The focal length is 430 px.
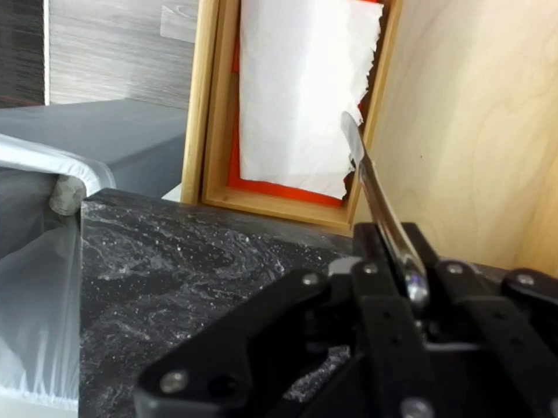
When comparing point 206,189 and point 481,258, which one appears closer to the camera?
point 206,189

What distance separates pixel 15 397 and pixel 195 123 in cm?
51.5

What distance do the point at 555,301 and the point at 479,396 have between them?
44 mm

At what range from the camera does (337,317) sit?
12.0cm

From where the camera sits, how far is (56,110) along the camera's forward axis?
884 mm

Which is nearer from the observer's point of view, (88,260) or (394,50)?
(88,260)

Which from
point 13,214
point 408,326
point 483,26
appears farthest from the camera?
point 13,214

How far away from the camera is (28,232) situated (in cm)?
91.6

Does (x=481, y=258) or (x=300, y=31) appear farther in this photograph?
(x=481, y=258)

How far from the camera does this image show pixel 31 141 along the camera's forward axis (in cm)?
57.1

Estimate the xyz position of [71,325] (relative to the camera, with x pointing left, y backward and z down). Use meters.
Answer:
(0.346, -0.746, 0.197)

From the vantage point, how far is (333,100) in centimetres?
43.5

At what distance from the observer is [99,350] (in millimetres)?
397

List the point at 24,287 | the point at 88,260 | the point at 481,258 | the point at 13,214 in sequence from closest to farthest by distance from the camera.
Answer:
the point at 88,260
the point at 481,258
the point at 24,287
the point at 13,214

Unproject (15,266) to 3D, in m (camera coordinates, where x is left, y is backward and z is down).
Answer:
(0.479, -0.820, 0.105)

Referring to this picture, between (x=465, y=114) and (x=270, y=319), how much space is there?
41.1 centimetres

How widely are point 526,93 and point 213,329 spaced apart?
44.6 centimetres

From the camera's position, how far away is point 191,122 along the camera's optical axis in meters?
0.402

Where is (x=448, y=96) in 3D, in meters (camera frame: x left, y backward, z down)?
(-0.178, -0.436, -0.119)

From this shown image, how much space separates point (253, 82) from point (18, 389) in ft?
1.813

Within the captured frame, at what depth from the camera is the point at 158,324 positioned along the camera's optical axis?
381 mm

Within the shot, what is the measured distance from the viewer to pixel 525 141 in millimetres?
436

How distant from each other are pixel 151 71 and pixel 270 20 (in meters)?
0.891
